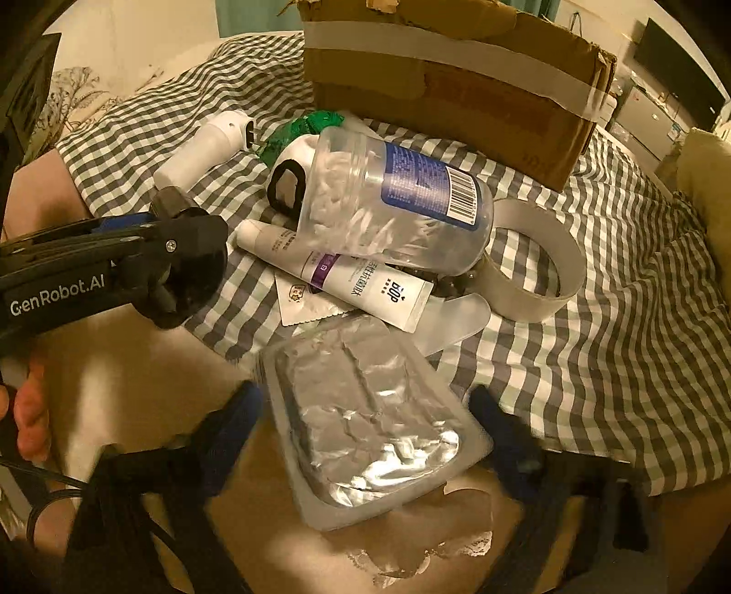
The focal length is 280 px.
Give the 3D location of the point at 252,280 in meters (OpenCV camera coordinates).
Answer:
(-0.065, -0.015, 0.154)

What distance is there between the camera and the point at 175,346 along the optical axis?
13.8 cm

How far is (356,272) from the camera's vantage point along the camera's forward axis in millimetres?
142

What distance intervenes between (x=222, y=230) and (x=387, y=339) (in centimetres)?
9.5

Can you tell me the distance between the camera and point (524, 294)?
13.2cm

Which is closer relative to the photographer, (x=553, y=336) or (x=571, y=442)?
(x=571, y=442)

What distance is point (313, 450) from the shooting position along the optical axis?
86mm

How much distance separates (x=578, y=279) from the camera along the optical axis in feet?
0.456

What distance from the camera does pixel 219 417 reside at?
0.257 feet

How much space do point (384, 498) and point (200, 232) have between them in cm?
12.7

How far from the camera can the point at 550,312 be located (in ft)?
0.467

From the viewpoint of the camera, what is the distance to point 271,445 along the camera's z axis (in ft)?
0.392

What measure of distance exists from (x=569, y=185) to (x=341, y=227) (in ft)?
0.829

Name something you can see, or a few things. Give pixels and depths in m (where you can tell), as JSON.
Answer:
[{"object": "white tube", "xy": [357, 279], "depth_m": 0.141}, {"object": "white tape ring", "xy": [539, 261]}, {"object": "silver foil pack", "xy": [370, 425], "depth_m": 0.092}]

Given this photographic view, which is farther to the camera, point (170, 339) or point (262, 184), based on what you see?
point (262, 184)

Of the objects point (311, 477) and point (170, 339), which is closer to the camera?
point (311, 477)

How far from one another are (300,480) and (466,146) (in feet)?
0.866

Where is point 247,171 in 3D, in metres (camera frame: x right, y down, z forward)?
(-0.096, -0.112, 0.198)
